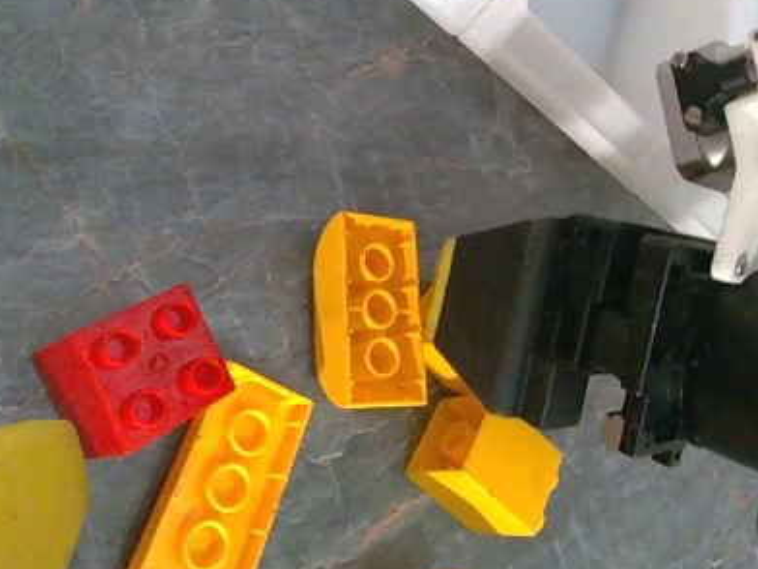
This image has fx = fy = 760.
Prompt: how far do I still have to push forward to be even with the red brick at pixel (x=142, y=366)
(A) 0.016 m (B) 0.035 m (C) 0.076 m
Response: C

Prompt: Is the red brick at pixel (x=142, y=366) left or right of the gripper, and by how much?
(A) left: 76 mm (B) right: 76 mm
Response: A

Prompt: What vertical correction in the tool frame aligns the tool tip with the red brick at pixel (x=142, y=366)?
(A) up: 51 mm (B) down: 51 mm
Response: B

